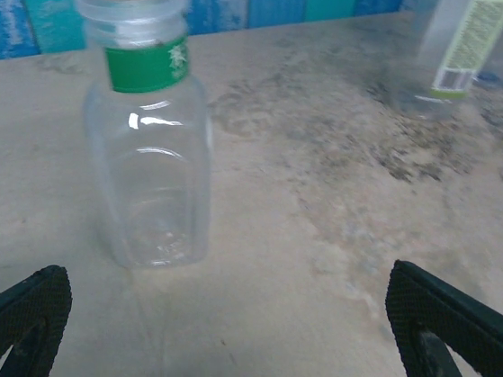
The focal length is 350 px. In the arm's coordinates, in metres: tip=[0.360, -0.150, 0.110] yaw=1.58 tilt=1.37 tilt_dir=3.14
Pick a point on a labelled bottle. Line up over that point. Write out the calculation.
Labelled bottle: at (147, 129)
Going straight down, the gripper lands: below the picture
Gap right in the picture ≈ -0.032 m
Gap up in the picture ≈ 0.067 m
Picture right, in the arm's axes = (cos(yaw), sin(yaw)) = (cos(1.58), sin(1.58)) = (-0.009, 1.000)
Picture up, in the arm's axes = (-sin(yaw), cos(yaw)) = (-1.000, -0.009)
Move = gap right * picture right + gap up * picture up = -0.032 * (-0.009, 1.000) + 0.067 * (-1.000, -0.009) = (-0.067, -0.033) m
Target = tip + move = (0.360, -0.150) + (-0.067, -0.033) = (0.293, -0.183) m
Length of the move = sqrt((-0.067)^2 + (-0.033)^2) = 0.075 m
Lined up before the move (within 0.02 m)? 0.075 >= 0.02, so no
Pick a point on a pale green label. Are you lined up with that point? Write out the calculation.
Pale green label: at (150, 68)
Going straight down, the gripper lands: below the picture
Gap right in the picture ≈ -0.029 m
Gap up in the picture ≈ 0.072 m
Picture right, in the arm's axes = (cos(yaw), sin(yaw)) = (cos(1.58), sin(1.58)) = (-0.009, 1.000)
Picture up, in the arm's axes = (-sin(yaw), cos(yaw)) = (-1.000, -0.009)
Move = gap right * picture right + gap up * picture up = -0.029 * (-0.009, 1.000) + 0.072 * (-1.000, -0.009) = (-0.072, -0.030) m
Target = tip + move = (0.360, -0.150) + (-0.072, -0.030) = (0.288, -0.180) m
Length of the move = sqrt((-0.072)^2 + (-0.030)^2) = 0.078 m
Lined up (within 0.02 m)? 0.078 >= 0.02, so no
